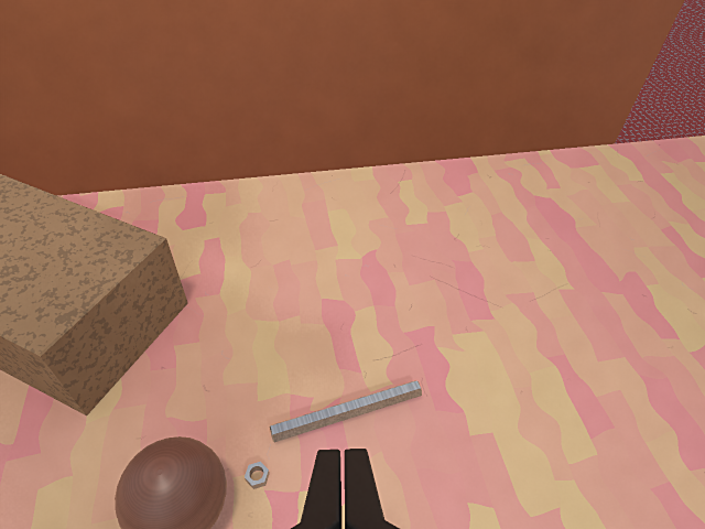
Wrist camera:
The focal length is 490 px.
How far does the ball near (171, 487) lie from the point of view of this shot? Answer in a sentence.

Looking through the camera, the ball near (171, 487) is about 18.4 cm away.

Is the nut near (255, 468) nearer the camera than point (431, 375), or is it the reverse? Answer in a sentence.

Between the nut near (255, 468) and point (431, 375), the one closer to the camera is the nut near (255, 468).

What's the range from the camera to the box near (78, 294)? Answer in a sentence.

The z-distance from the camera to the box near (78, 294) is 22.7 cm.

closest to cam between point (443, 274) and point (2, 241)? Answer in a sentence.

Of point (443, 274) and point (2, 241), the camera is closer to point (2, 241).

